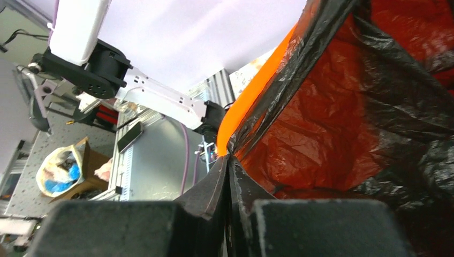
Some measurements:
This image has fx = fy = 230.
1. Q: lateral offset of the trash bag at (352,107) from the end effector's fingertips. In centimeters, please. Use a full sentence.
Relative to the jaws, the side-to-side position of the trash bag at (352,107) is 14.6 cm right.
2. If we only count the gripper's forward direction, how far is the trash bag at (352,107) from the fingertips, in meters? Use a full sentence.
The along-axis distance from the fingertips to the trash bag at (352,107) works out to 0.114 m.
